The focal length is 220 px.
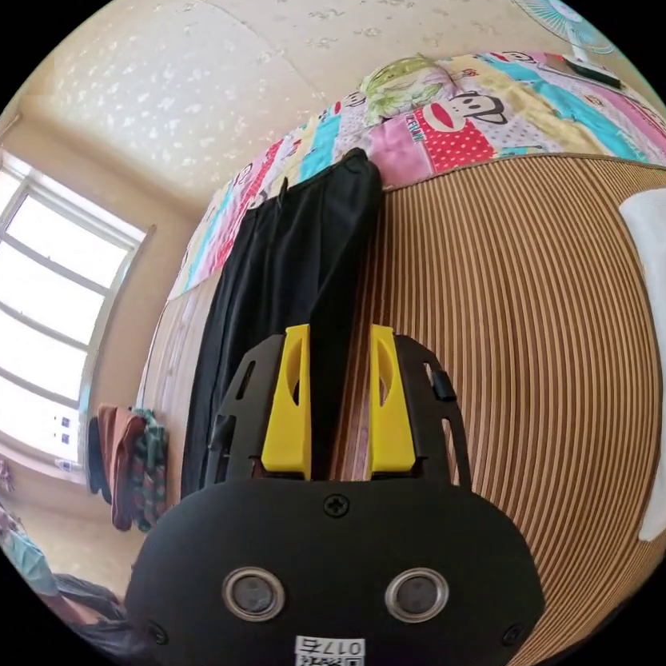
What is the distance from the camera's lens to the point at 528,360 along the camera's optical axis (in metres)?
0.141

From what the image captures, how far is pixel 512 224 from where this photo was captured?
17.5cm

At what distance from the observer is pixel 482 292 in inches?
7.04

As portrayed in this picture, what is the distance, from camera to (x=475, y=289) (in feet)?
0.602

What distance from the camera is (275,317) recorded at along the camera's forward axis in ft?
1.046

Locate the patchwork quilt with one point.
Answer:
(464, 125)

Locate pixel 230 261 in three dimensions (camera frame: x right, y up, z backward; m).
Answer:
(-0.244, 0.169, -0.491)

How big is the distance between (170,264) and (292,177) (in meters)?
1.273

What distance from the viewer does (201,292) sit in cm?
60.3

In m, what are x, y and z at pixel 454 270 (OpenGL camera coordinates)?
(0.121, 0.062, -0.201)

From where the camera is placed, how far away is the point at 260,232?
16.83 inches

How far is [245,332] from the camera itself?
0.343 meters

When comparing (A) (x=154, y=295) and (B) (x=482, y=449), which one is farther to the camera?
(A) (x=154, y=295)

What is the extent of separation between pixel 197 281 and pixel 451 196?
2.480 feet

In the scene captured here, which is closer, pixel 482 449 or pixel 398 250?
pixel 482 449

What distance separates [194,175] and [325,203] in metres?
1.288

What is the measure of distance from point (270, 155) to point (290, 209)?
2.172 ft

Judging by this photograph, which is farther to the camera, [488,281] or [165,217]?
[165,217]
